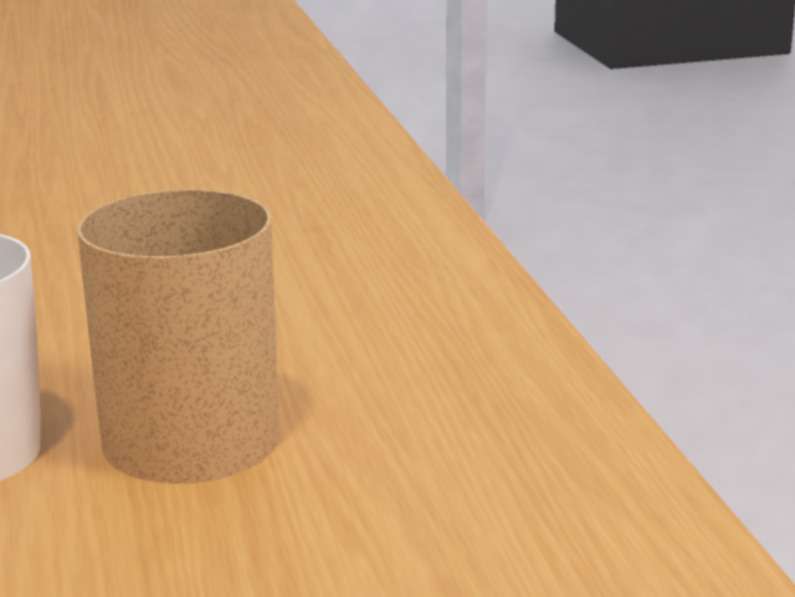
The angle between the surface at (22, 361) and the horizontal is 87 degrees.
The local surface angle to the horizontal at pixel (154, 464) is 89 degrees.
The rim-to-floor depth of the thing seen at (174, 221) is 102 mm.
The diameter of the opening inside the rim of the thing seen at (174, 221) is 80 mm.
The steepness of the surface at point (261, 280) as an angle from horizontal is 90 degrees.
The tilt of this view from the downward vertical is 66 degrees.
